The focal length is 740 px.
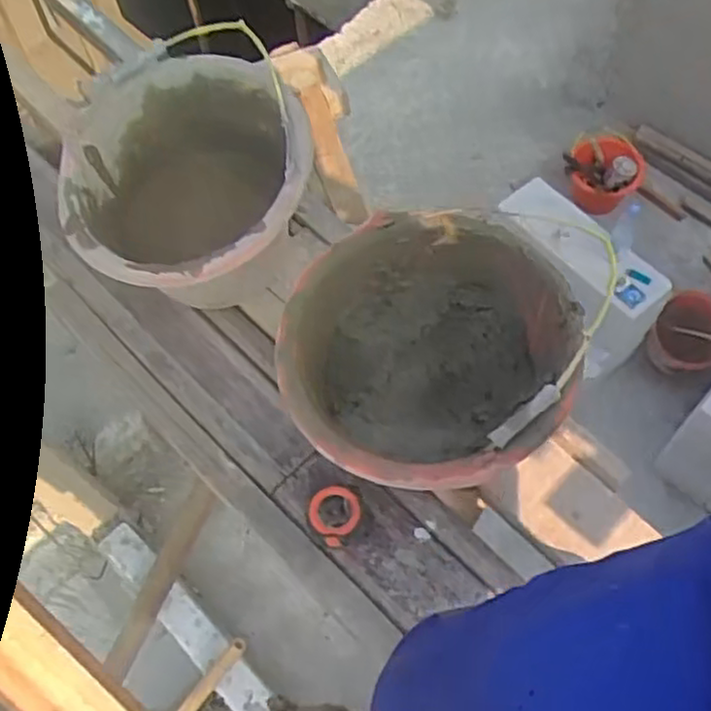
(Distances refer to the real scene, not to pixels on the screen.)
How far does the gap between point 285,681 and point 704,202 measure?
2.043 metres

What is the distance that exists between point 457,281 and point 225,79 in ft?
1.094

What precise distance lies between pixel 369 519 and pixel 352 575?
0.208 ft

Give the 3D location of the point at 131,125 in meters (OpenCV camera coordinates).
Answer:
(-0.244, -0.251, 0.810)

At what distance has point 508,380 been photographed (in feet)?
2.430

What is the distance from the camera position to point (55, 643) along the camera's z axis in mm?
469

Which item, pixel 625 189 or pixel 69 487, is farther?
pixel 625 189

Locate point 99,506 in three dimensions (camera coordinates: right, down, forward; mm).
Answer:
(-648, 382, 1877)

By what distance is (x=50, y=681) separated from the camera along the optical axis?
0.465 metres

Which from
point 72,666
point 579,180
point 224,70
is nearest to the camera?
point 72,666

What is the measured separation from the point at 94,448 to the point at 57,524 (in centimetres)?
21.8

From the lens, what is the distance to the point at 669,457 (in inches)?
76.52

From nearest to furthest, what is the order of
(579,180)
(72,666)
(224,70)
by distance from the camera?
(72,666) → (224,70) → (579,180)

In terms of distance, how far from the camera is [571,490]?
0.821 m

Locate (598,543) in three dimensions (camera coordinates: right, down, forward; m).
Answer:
(0.261, 0.202, 0.795)

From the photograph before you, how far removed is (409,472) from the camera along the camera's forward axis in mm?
651

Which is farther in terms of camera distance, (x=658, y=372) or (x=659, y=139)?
(x=659, y=139)

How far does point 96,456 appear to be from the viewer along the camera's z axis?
2.044 m

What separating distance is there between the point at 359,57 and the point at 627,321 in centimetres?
125.4

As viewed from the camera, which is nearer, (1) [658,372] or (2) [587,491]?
(2) [587,491]

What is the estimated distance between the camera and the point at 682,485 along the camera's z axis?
1.925 m

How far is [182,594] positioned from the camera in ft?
6.051

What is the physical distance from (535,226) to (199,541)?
1291 mm
